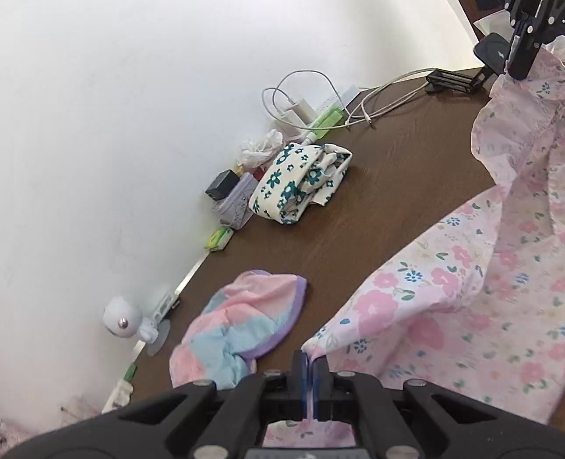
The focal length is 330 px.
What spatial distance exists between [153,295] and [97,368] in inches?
9.17

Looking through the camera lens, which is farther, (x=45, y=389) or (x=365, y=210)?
(x=45, y=389)

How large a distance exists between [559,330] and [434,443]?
0.547ft

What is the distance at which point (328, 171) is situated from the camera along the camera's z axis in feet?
1.63

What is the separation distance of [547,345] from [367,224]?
0.842 ft

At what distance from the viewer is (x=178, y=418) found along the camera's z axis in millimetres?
67

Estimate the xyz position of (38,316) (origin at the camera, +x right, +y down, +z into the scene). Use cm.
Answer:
(-54.4, 16.3, 55.2)

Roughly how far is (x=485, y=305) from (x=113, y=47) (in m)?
0.77

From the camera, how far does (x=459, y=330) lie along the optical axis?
207mm

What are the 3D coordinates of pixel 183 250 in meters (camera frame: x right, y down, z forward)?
(-0.218, 0.042, 0.693)

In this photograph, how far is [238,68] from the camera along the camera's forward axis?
68.2cm

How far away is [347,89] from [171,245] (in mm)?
547

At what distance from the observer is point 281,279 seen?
0.41 m

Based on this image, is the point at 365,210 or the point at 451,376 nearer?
the point at 451,376

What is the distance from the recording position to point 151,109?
24.31 inches

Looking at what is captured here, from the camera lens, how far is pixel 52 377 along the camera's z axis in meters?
0.57

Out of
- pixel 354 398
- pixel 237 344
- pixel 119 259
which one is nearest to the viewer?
pixel 354 398

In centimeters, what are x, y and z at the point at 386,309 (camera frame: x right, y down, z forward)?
(5.1, 3.9, 15.1)

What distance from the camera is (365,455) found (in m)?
0.05

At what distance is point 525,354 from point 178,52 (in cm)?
76.6

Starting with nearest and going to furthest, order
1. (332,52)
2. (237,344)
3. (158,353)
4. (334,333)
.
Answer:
(334,333)
(237,344)
(158,353)
(332,52)

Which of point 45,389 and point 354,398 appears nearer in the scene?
point 354,398

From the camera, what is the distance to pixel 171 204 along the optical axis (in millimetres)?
669
